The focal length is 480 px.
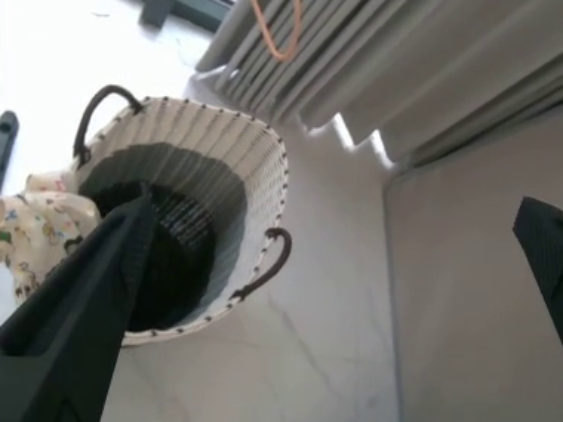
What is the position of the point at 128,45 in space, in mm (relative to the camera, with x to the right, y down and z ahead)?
(-415, -450, 1320)

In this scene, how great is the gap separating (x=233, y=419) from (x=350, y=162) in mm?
920

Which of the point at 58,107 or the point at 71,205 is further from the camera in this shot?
the point at 58,107

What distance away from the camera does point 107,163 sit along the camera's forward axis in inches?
37.46

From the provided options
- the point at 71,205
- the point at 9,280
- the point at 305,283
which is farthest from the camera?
the point at 305,283

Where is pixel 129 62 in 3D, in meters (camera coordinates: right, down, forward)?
(-0.409, -0.401, 1.315)

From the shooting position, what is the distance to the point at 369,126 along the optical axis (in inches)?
61.47

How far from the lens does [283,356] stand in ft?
4.449

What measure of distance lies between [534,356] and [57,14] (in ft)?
4.928

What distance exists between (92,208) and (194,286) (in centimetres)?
46.3

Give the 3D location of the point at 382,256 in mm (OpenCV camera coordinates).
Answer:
(349, 157, 1644)

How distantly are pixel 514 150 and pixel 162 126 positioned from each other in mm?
1009

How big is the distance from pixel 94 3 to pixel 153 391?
1.012 m

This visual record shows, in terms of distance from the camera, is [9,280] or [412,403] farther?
[412,403]

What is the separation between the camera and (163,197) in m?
1.159

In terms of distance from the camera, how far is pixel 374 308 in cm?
155.6

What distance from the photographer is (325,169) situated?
1617 millimetres

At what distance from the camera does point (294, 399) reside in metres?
1.337

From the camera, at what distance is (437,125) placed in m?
1.500

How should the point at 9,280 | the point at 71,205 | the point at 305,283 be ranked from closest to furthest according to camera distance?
1. the point at 71,205
2. the point at 9,280
3. the point at 305,283

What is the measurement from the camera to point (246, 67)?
1359mm

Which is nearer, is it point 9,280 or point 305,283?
point 9,280

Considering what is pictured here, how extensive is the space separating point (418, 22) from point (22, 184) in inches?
39.84
